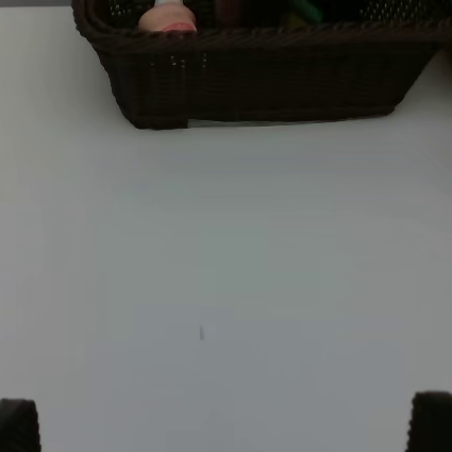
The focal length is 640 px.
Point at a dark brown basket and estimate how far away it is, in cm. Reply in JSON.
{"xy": [345, 69], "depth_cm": 50.9}
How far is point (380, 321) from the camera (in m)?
0.458
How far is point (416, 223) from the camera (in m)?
0.519
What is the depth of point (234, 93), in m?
0.525
